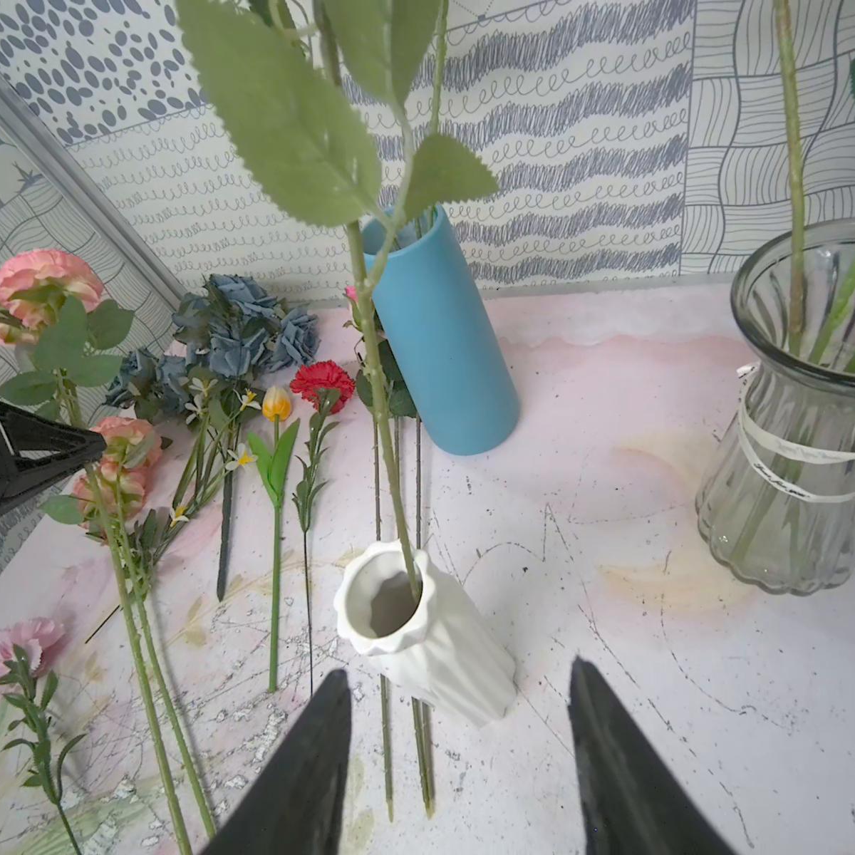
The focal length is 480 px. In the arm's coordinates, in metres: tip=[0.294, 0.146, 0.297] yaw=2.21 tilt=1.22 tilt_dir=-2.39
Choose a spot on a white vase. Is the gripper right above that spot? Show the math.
White vase: at (439, 657)
Spot straight below the gripper: (586, 822)
Gap right in the picture ≈ -0.049 m
Gap up in the picture ≈ 0.050 m
Picture right, in the arm's axes = (cos(yaw), sin(yaw)) = (cos(2.21), sin(2.21)) = (-0.597, 0.803)
Picture up, in the arm's axes = (-sin(yaw), cos(yaw)) = (-0.803, -0.597)
Move = gap right * picture right + gap up * picture up = -0.049 * (-0.597, 0.803) + 0.050 * (-0.803, -0.597) = (-0.011, -0.069) m
New position = tip + move = (0.294, 0.146) + (-0.011, -0.069) = (0.283, 0.077) m
Distance to move = sqrt((-0.011)^2 + (-0.069)^2) = 0.070 m
Lined up (within 0.02 m)? 0.070 >= 0.02, so no
